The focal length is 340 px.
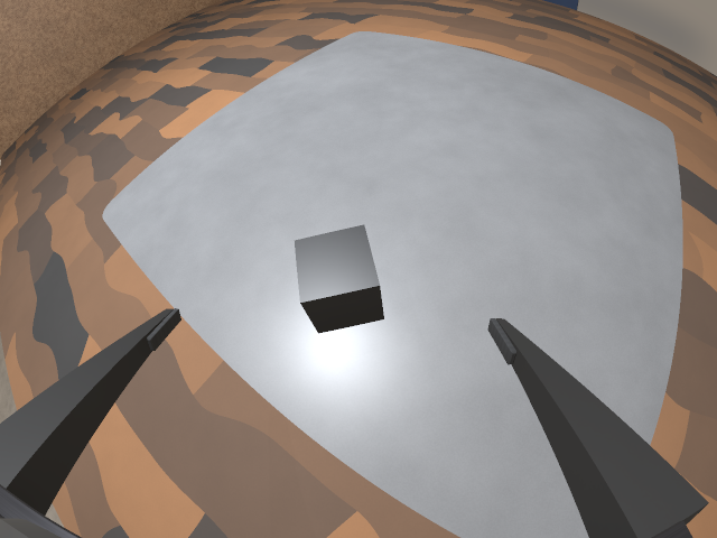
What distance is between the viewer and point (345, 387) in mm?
142

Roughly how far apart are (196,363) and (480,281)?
15.1 cm

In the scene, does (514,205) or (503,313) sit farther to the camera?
(514,205)

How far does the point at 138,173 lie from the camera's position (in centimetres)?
26.6

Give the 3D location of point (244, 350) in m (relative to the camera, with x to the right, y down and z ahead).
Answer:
(-0.056, 0.040, 0.157)

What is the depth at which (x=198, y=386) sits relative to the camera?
0.15 metres

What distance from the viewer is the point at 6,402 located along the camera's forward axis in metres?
0.87

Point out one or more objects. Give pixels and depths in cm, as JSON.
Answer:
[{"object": "block", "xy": [338, 279], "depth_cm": 13.5}]

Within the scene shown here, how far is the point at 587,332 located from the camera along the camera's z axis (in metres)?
0.14

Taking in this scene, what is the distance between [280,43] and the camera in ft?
1.33

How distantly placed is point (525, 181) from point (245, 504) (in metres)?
0.24

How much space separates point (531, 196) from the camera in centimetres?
18.9

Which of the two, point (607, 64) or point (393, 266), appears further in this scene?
point (607, 64)

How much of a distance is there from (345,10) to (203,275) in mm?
551

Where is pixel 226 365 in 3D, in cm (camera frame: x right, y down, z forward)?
(-6.5, 4.8, 15.4)

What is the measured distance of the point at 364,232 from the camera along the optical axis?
0.15 metres

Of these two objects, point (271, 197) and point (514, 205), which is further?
point (271, 197)

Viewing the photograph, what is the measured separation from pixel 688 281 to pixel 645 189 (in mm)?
80
